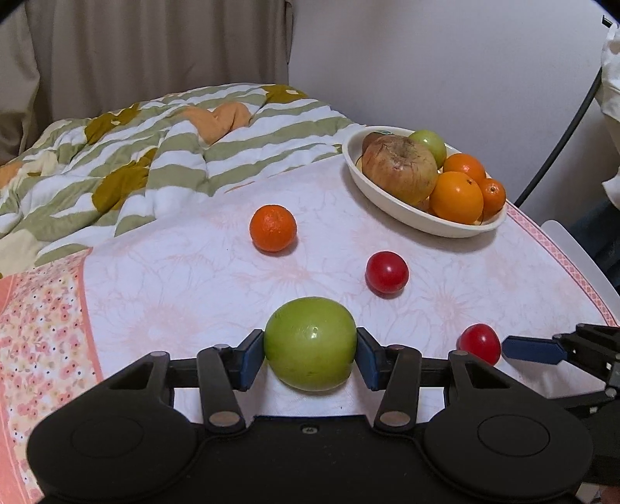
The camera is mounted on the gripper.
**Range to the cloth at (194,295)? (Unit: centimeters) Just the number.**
19.3

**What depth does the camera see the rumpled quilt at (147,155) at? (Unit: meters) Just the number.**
0.586

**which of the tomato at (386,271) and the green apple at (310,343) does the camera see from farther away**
tomato

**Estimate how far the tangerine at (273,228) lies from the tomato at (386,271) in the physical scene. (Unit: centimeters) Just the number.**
8.7

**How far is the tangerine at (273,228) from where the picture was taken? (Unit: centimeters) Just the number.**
20.9

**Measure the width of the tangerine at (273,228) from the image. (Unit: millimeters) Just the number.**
36

